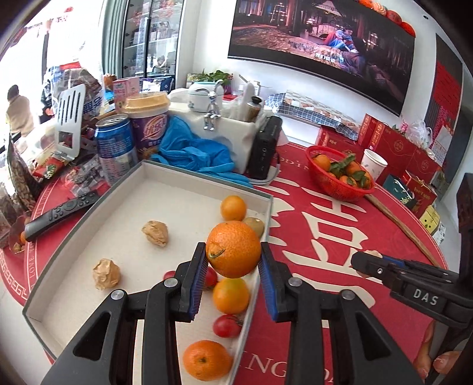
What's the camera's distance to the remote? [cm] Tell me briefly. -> Depth: 20.9 cm.
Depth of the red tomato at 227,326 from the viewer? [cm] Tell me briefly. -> About 12.5 cm.
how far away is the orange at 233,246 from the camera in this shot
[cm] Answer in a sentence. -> It's 9.6 cm away.
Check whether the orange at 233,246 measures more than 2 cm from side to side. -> Yes
